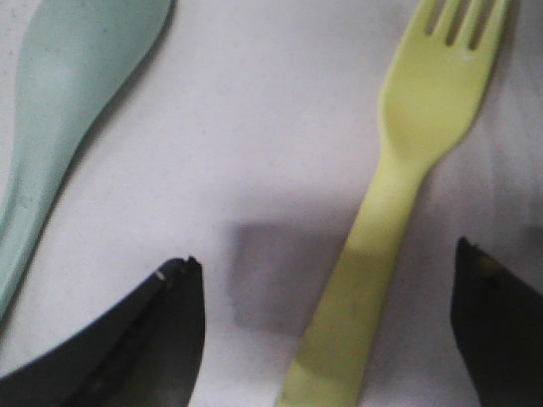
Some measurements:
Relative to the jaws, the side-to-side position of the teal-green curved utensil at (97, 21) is 6.5 cm to the left.
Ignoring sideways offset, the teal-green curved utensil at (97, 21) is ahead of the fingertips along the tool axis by 4.6 cm.
